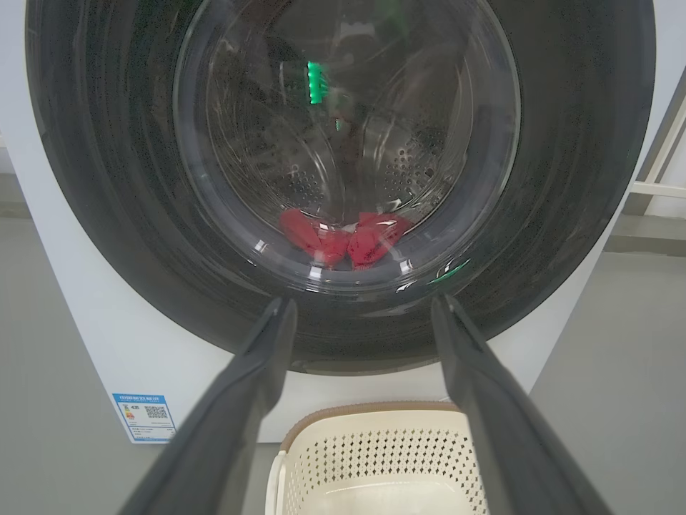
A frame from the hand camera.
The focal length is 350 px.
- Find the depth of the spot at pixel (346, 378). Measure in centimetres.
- 46.2 centimetres from the camera.
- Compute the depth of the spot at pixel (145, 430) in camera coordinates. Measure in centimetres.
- Around 50.7 centimetres.
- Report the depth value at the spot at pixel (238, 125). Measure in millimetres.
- 357 millimetres, roughly.
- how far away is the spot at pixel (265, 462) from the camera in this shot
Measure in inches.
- Looks like 20.4 inches.
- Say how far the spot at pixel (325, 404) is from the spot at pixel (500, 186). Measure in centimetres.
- Around 36.5 centimetres, point to point.
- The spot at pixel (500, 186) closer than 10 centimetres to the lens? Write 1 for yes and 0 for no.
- 0
